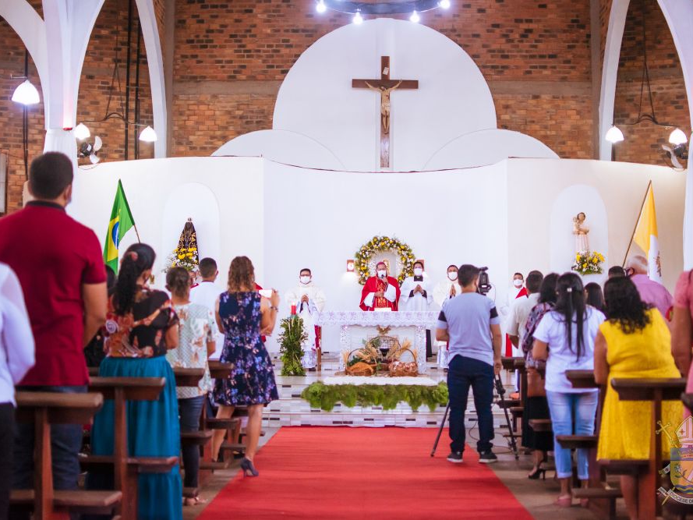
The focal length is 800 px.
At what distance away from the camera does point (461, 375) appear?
621cm

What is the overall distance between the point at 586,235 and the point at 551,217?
1.97ft

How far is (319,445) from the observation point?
7016 mm

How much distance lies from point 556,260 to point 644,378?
8.63m

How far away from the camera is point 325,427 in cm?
813

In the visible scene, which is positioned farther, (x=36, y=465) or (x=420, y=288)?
(x=420, y=288)

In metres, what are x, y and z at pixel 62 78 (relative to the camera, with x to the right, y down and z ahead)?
(-3.63, -2.32, 10.23)

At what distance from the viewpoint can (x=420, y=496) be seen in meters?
5.05

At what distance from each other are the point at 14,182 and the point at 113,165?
2.75 metres

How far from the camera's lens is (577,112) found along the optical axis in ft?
50.7

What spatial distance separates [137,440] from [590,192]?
10.0 metres

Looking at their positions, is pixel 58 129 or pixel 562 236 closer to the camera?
pixel 58 129

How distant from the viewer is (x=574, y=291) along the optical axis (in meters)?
4.85

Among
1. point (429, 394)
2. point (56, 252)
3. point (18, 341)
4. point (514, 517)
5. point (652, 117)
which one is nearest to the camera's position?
point (18, 341)

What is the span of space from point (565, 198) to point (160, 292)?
380 inches

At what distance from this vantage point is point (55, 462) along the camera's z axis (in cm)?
303

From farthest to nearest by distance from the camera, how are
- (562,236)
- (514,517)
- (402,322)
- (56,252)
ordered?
(562,236)
(402,322)
(514,517)
(56,252)

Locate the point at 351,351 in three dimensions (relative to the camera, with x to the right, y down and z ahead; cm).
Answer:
(7, 113, 990)

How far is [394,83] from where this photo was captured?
1486cm

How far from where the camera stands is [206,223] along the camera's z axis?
41.6ft

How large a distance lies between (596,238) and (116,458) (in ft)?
33.3

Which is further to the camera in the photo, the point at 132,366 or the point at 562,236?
the point at 562,236

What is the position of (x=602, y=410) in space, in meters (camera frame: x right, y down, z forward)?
(1.33, 0.78, 4.15)
